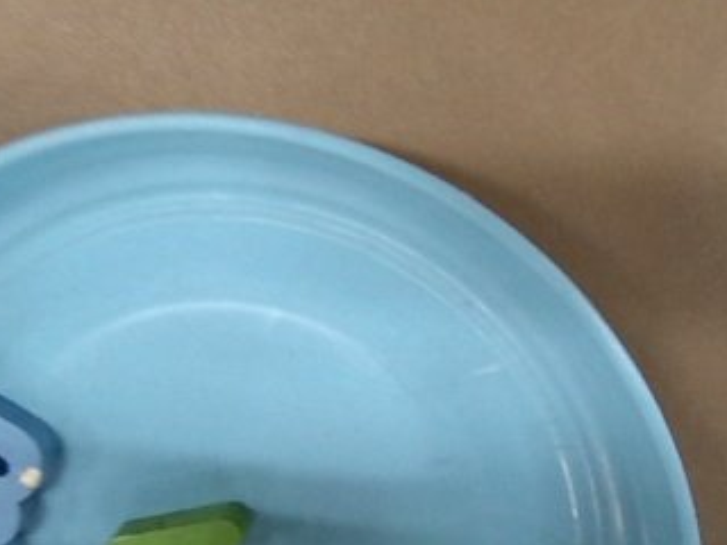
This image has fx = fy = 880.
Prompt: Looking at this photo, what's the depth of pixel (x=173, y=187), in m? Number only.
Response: 0.181

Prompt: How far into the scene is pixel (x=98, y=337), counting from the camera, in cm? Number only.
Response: 19.4

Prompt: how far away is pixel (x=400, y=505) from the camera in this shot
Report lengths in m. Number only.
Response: 0.194

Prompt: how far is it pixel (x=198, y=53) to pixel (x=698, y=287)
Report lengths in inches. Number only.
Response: 4.5

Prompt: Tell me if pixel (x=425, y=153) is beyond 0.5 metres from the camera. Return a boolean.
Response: false

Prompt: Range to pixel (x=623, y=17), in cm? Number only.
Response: 17.7

